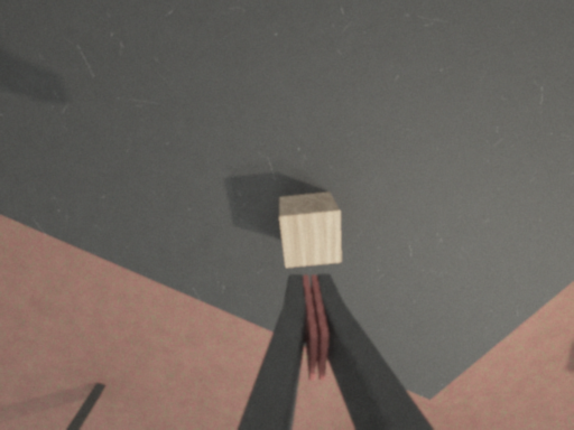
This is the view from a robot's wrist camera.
| gripper-frame in-plane end effector move to point (173, 64) | Left by 10.0 centimetres; up by 9.7 centimetres |
| the block at (309, 230) lateral displacement from the fingertips | Right by 1.3 centimetres |
| point (249, 112) lateral offset from the fingertips | Left by 3.9 centimetres |
| planar TCP move to point (369, 11) | Right by 5.9 centimetres; up by 13.4 centimetres |
| the block at (309, 230) depth along approach from the gripper tips | 11.9 centimetres |
| gripper advance to level with point (249, 112) | 17.0 centimetres |
| Cam view up-or-down from the tool axis for point (249, 112) | Up |
